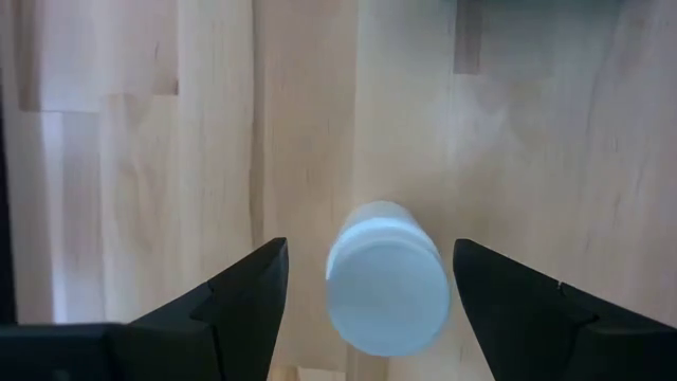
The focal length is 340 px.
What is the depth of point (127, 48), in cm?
17.0
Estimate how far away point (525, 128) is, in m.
0.155
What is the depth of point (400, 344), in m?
0.097
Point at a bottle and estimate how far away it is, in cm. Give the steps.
Position in the image: (388, 279)
Opposite edges: (325, 278), (446, 278)
Apparent size = 446 - 325 = 121 px
Actual size ≈ 3.4 cm
Depth = focal length × actual size / apparent size = 340 × 3.4 / 121 = 9.6 cm
